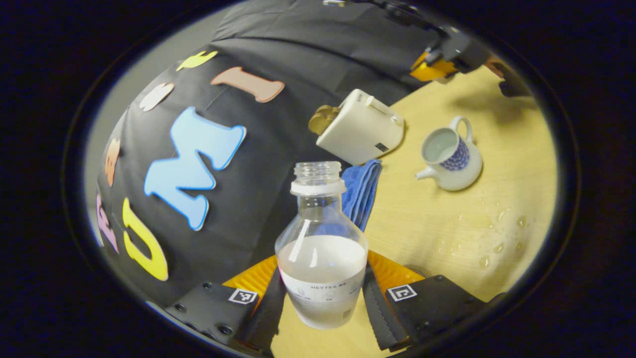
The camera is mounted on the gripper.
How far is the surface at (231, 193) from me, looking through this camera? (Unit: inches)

16.5 inches

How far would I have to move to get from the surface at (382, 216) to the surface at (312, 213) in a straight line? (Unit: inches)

10.3 inches

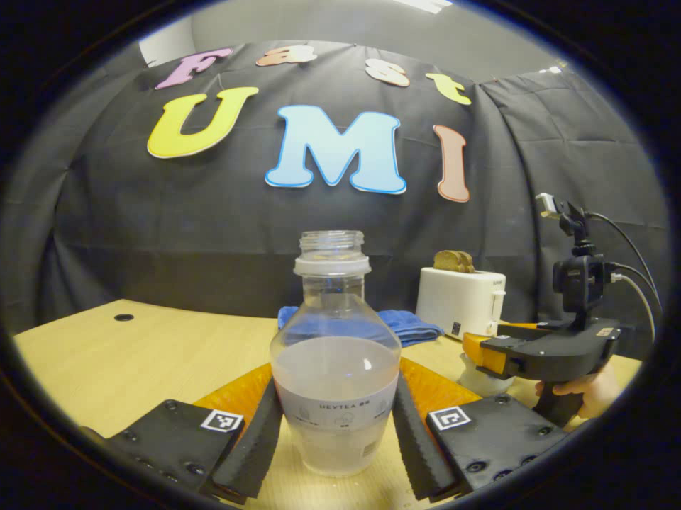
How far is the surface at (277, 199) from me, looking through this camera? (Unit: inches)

21.6 inches

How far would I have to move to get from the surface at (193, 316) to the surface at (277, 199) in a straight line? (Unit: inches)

16.6 inches

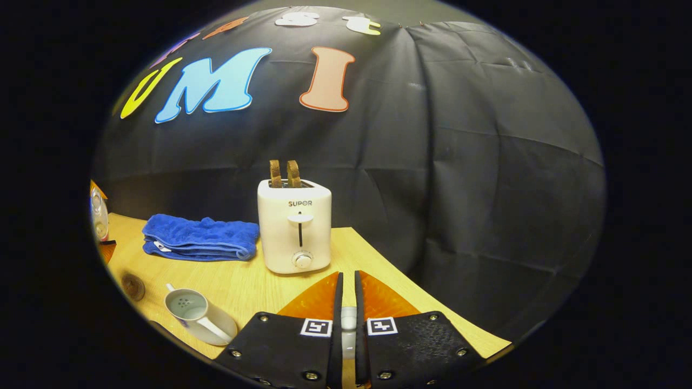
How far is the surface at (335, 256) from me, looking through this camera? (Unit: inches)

14.1 inches

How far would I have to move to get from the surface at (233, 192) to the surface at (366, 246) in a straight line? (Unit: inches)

15.1 inches

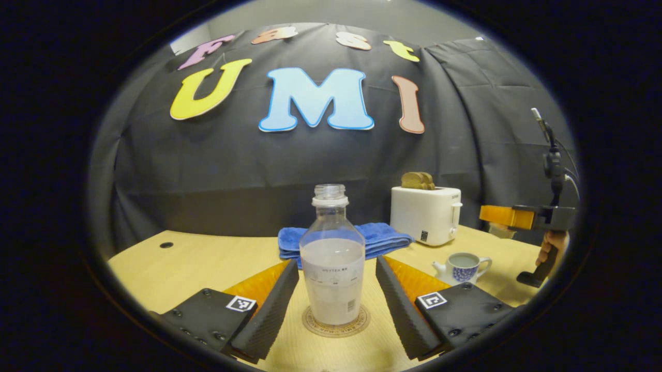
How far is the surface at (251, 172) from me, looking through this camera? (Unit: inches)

17.8 inches

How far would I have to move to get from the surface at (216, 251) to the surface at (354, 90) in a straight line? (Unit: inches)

29.3 inches

